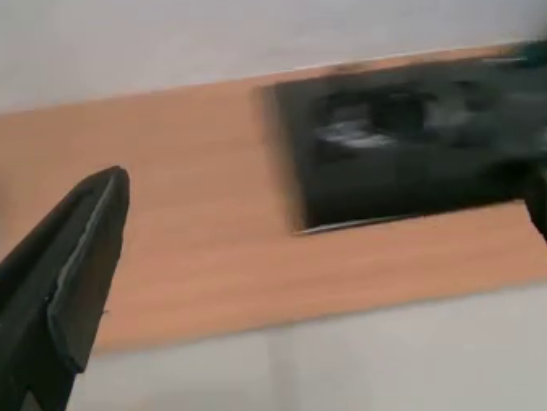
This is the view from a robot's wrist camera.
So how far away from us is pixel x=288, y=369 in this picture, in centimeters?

53.9 centimeters

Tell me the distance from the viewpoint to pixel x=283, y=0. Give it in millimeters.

917 millimeters

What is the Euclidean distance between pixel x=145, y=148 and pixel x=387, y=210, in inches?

12.8 inches

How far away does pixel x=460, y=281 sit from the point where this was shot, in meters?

0.448 meters

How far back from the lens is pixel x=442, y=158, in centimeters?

59.6 centimeters

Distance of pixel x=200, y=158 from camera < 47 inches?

yes

